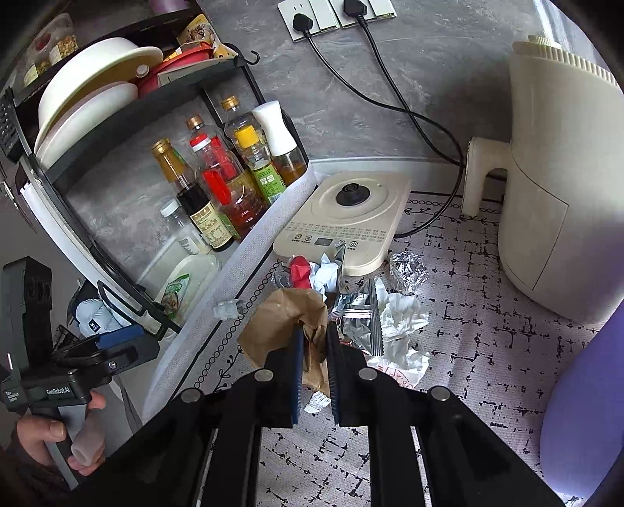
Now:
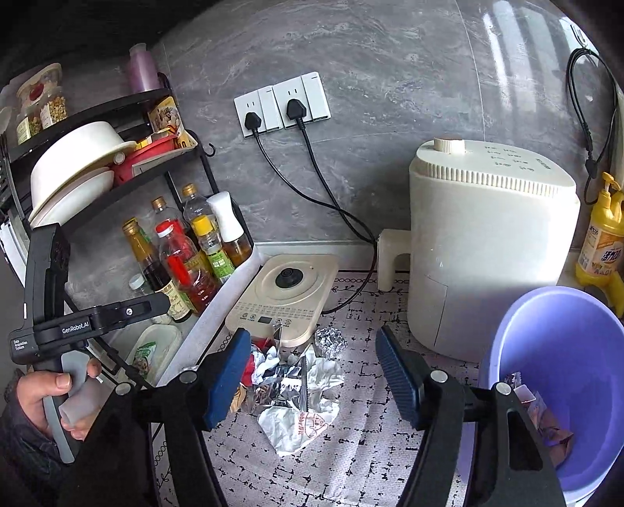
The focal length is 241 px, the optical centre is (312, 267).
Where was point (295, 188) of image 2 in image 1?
[358, 91]
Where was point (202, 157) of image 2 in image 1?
[244, 67]
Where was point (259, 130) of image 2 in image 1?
[312, 31]
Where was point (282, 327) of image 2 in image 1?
[347, 250]
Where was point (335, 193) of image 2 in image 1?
[407, 99]
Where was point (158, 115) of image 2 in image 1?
[188, 35]
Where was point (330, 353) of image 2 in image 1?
[408, 286]
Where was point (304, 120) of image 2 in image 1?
[366, 18]
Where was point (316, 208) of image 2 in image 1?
[384, 117]
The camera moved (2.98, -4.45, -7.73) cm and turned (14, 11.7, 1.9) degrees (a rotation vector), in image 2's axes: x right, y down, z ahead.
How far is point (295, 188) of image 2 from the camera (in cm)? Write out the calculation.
In image 1: (358, 91)
Lens distortion: too large to triangulate
Depth ≈ 44.2 cm
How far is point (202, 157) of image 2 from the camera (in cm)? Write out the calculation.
In image 1: (244, 67)
Lens distortion: too large to triangulate
Depth ≈ 44.4 cm
